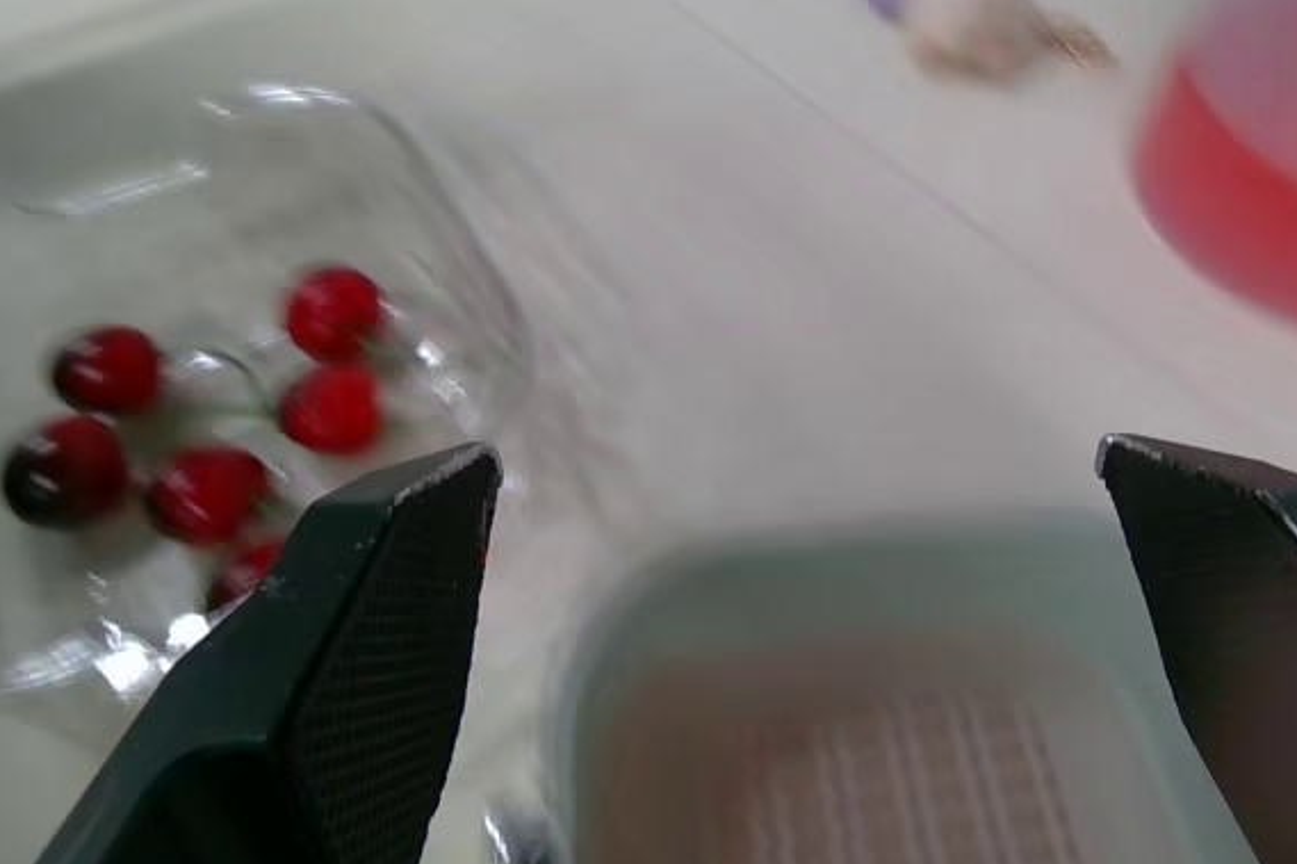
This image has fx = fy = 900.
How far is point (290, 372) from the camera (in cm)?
29.0
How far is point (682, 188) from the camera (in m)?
0.350
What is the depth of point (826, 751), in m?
0.218
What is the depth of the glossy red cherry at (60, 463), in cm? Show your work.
Physical span ≈ 2.9 cm
Edges: (47, 422), (80, 522)
Span in pixels = √((80 - 47)² + (522 - 422)²) = 105 px
Depth = focal length × physical span / span in pixels = 900 × 2.9 / 105 = 24.9 cm
